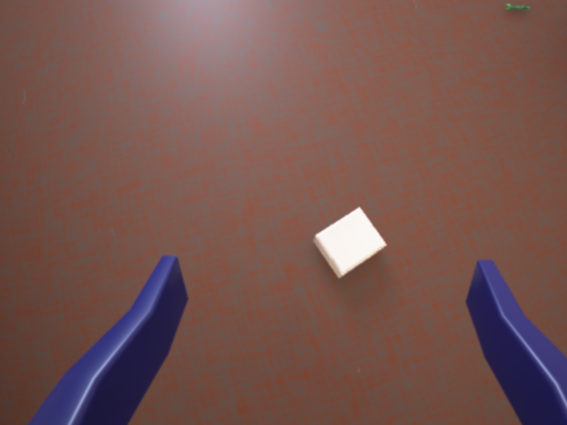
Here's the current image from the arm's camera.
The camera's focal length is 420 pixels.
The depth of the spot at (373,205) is 8 in.
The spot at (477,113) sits 9 in from the camera.
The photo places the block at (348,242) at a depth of 8 in.
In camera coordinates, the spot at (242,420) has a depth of 7 in.
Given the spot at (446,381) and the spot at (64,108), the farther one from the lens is the spot at (64,108).
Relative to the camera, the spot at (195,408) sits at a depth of 7 in.
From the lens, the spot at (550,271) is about 8 in away.
